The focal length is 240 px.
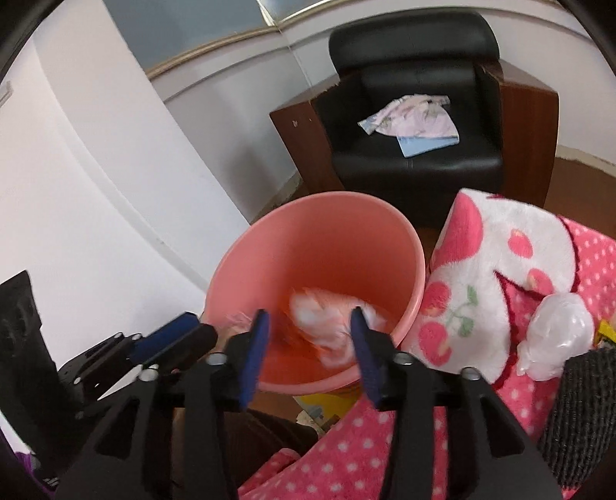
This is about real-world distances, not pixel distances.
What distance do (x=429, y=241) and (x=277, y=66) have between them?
1234 millimetres

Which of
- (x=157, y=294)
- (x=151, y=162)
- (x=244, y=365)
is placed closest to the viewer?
(x=244, y=365)

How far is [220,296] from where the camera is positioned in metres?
0.254

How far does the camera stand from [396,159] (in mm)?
601

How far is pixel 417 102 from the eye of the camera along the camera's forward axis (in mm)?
647

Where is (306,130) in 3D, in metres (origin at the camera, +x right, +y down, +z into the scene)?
(-0.008, -0.408, 0.717)

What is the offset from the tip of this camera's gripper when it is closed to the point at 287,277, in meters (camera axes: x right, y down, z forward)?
(-0.032, -0.002, 0.205)

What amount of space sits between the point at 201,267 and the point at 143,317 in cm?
31.9

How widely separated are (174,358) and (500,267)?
0.845 feet

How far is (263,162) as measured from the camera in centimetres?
118.4

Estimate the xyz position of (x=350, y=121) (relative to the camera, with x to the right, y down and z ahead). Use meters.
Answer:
(0.154, -0.497, 0.784)

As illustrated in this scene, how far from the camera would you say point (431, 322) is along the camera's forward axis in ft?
0.524

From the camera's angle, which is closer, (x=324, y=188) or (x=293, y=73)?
(x=324, y=188)

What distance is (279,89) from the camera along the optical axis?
1.110 meters

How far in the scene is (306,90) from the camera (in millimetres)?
786

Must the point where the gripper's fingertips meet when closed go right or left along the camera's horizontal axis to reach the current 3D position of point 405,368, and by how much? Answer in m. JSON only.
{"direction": "right", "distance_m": 0.032}

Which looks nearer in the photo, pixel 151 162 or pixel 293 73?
pixel 151 162

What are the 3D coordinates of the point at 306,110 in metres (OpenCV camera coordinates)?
(-0.009, -0.450, 0.650)

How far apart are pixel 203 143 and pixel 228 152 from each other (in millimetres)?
146

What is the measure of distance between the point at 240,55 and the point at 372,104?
705mm

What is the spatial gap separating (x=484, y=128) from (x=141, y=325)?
1397mm

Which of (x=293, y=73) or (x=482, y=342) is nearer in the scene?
(x=482, y=342)

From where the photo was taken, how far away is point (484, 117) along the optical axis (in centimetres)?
55.8

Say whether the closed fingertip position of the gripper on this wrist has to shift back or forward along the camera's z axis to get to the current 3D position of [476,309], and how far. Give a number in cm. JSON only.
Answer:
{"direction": "forward", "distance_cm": 2.4}

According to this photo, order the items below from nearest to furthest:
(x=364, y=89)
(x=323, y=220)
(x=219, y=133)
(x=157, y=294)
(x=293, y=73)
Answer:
(x=323, y=220)
(x=157, y=294)
(x=364, y=89)
(x=219, y=133)
(x=293, y=73)

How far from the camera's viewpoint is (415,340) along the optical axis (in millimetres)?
156

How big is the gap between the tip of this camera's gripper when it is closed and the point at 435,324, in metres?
0.102
